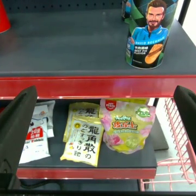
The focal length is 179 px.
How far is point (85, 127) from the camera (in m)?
0.726
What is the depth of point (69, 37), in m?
0.404
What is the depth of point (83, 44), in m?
0.378
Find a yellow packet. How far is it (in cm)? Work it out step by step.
Pixel: (86, 133)
Opposite edges: (78, 162), (87, 117)
Size in pixels = sqrt((87 - 78)^2 + (162 - 117)^2) = 46 px
Real size ≈ 18.4 cm
Distance from the camera = focal length * real size / size in pixels = 179 * 18.4 / 46 = 71.6 cm
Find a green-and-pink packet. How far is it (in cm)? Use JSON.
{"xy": [127, 125], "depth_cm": 60.7}
